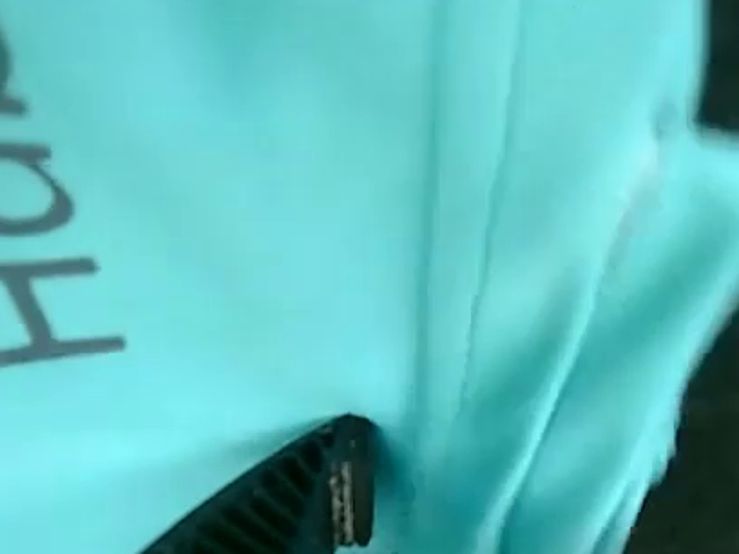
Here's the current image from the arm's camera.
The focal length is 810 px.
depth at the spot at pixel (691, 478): 13.4 cm
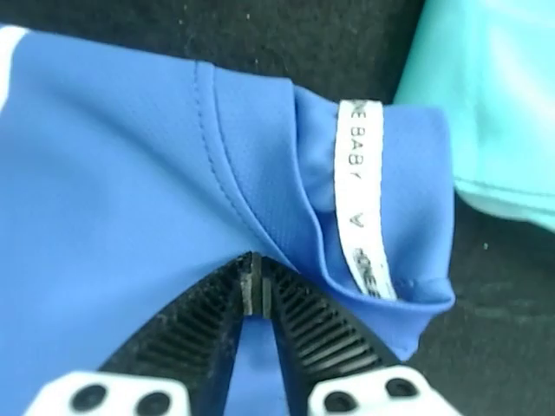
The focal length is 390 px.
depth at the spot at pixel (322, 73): 12.4 cm
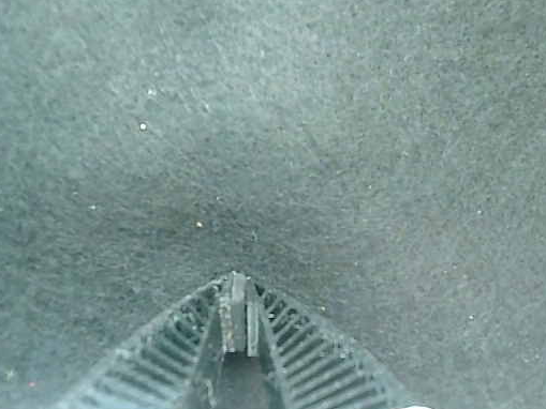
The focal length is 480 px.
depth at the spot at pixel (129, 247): 13.1 cm
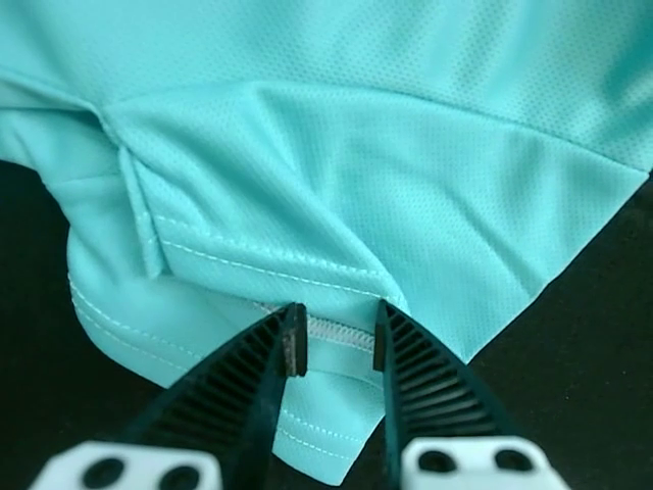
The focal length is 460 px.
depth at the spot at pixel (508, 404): 16.5 cm
